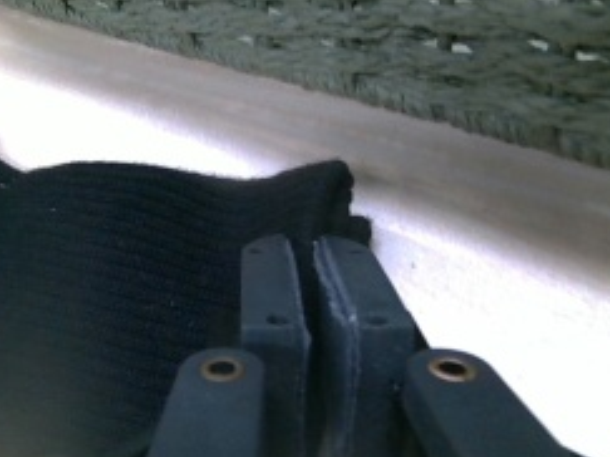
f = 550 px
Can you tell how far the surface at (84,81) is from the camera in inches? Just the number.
6.7

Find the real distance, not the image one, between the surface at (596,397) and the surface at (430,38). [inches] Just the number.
3.0

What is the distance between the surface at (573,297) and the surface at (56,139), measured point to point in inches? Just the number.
5.7

